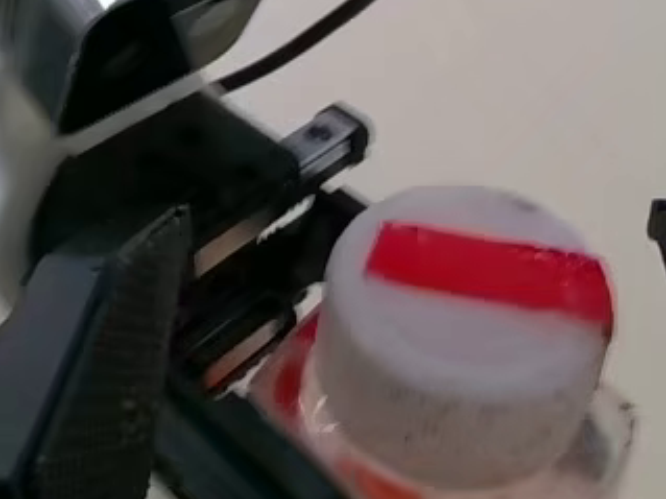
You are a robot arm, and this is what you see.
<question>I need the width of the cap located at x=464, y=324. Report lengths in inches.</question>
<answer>1.4 in.</answer>
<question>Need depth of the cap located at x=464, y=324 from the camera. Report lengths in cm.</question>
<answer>10.5 cm.</answer>
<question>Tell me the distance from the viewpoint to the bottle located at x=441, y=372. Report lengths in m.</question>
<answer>0.100 m.</answer>
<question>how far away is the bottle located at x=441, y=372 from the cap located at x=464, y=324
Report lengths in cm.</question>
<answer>0.7 cm.</answer>
